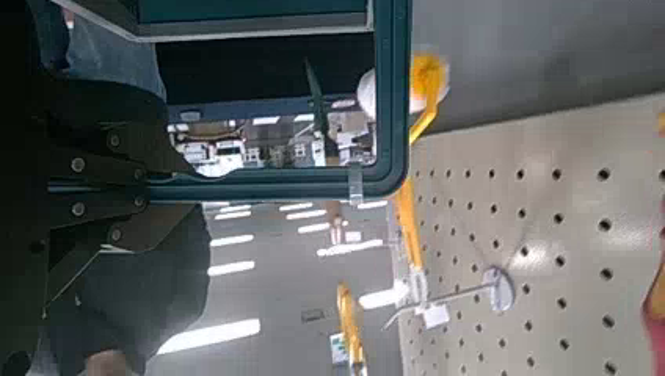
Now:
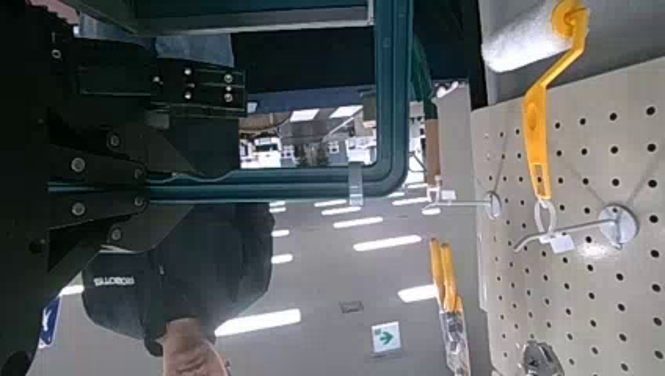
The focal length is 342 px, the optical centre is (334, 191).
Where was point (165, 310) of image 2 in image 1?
[85, 341]
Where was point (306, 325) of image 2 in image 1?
[265, 335]
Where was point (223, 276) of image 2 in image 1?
[153, 301]
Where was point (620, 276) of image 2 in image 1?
[502, 343]
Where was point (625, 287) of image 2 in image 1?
[505, 356]
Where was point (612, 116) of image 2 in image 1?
[491, 173]
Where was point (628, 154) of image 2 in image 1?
[504, 216]
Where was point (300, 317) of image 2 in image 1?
[259, 327]
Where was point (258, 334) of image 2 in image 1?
[215, 346]
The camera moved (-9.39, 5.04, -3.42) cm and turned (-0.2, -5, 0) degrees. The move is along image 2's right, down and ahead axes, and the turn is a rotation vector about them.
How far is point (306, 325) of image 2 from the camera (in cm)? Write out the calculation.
In image 1: (265, 335)
Lens distortion: small
Without the rotation = (265, 335) rotated by (0.2, 5, 0) degrees = (296, 332)
Parallax in x = 296 - 306 = -10 px
Pixels from centre = 296 - 334 = -38 px
Depth = (focal length * move right - pixels from centre * move ahead) / parallax = (342 * (-9.39) - (-38) * (-3.42)) / (-10) = (-3211.38 - 129.96) / (-10) = -3341.34 / (-10) = 334.1 cm
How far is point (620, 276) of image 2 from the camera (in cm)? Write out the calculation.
In image 1: (502, 343)
Lens distortion: small
Without the rotation = (502, 343) rotated by (0.2, 5, 0) degrees = (540, 349)
Parallax in x = 540 - 620 = -80 px
Pixels from centre = 540 - 334 = 206 px
Depth = (focal length * move right - pixels from centre * move ahead) / parallax = (342 * (-9.39) - 206 * (-3.42)) / (-80) = (-3211.38 - (-704.52)) / (-80) = -2506.86 / (-80) = 31.3 cm
